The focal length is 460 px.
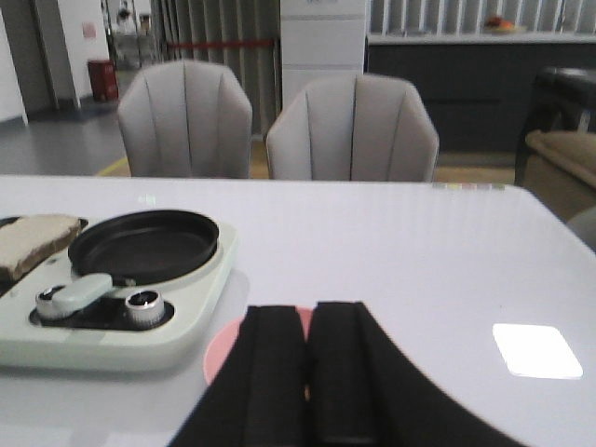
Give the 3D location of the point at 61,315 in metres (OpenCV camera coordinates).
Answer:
(-0.211, 0.093, 0.418)

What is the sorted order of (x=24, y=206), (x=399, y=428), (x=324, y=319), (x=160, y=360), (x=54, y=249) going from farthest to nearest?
(x=24, y=206), (x=54, y=249), (x=160, y=360), (x=324, y=319), (x=399, y=428)

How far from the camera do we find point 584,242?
69.7cm

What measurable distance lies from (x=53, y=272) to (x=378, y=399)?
503mm

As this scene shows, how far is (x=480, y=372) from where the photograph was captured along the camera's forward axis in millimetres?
437

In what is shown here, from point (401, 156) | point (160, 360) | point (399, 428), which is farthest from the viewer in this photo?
point (401, 156)

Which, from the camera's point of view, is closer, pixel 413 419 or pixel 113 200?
pixel 413 419

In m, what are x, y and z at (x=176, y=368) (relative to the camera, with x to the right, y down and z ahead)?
(-0.114, 0.149, 0.442)

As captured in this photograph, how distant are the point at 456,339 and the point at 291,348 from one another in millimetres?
436

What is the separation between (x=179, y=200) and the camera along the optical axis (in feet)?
2.783

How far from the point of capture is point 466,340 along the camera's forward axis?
18.87 inches

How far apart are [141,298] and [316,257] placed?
0.928 feet

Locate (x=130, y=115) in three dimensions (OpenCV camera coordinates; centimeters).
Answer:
(-60.0, -35.6, 167.9)

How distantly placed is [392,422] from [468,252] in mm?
629

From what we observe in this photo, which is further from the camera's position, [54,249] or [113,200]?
[113,200]

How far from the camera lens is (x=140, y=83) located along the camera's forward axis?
1716 mm

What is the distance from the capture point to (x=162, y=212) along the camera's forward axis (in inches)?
23.52

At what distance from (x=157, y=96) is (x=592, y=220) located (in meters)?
1.507

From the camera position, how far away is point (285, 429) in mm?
72

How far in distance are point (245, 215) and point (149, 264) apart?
0.929ft

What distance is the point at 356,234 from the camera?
0.710 metres

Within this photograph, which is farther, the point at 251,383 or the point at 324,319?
the point at 324,319

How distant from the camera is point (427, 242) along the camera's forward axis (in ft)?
2.248
